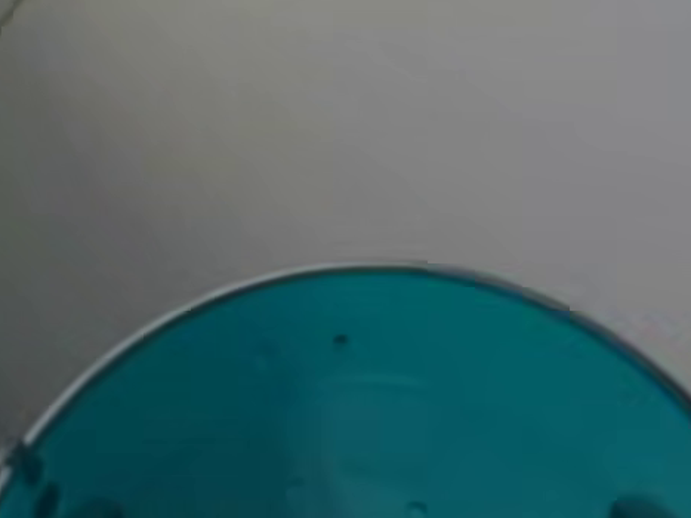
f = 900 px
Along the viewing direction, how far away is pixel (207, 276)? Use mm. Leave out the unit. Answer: 369
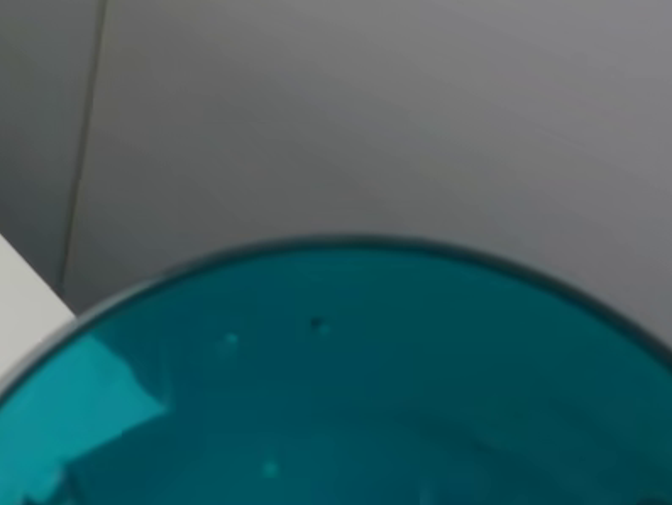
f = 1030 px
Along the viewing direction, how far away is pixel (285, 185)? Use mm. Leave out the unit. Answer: 388
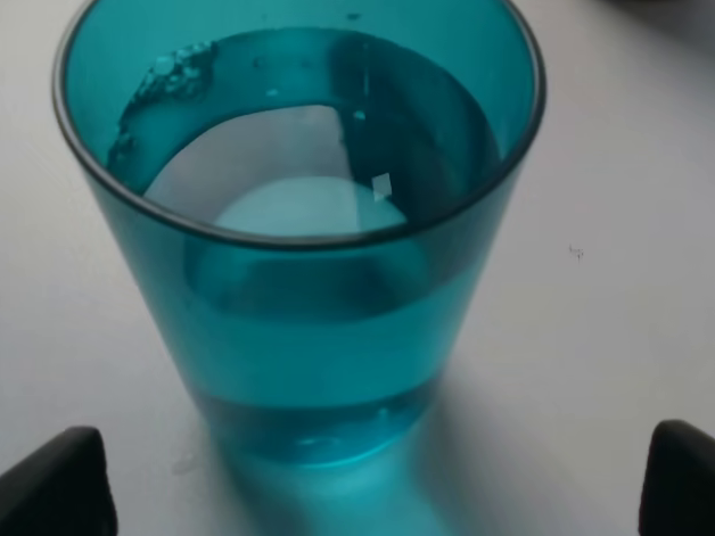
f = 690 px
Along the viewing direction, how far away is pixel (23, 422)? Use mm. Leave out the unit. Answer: 174
